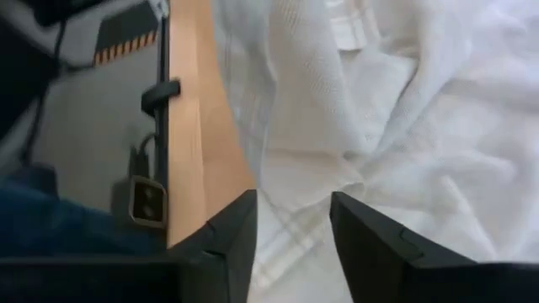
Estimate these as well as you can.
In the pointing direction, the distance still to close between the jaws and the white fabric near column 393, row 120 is 134 millimetres.
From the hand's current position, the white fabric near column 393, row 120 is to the right.
